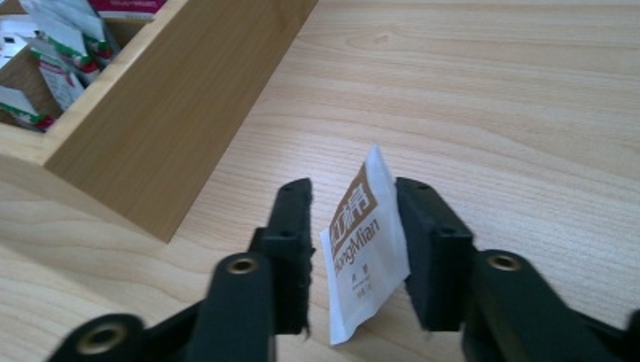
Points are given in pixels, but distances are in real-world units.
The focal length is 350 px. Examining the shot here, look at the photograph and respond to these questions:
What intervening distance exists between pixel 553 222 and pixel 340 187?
9.4 cm

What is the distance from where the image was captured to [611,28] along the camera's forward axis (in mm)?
188

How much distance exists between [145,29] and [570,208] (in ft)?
0.653

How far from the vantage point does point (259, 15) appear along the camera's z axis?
211 mm

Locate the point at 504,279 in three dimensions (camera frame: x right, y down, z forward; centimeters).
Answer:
(3.4, 1.8, 6.3)

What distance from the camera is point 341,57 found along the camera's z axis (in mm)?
228

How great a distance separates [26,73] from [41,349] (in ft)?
0.450

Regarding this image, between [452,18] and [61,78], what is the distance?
22.3 centimetres

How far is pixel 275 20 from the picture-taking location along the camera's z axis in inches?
8.91

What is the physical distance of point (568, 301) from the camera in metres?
0.127

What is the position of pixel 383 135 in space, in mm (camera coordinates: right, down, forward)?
(34, -24, 187)

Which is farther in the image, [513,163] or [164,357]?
[513,163]

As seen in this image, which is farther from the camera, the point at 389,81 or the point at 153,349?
the point at 389,81

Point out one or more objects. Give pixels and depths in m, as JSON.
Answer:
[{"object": "tea box", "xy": [169, 110], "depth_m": 0.167}]

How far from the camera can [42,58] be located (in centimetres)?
17.3

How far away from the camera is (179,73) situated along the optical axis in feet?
0.550

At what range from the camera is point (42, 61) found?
17.4cm

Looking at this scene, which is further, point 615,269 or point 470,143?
point 470,143
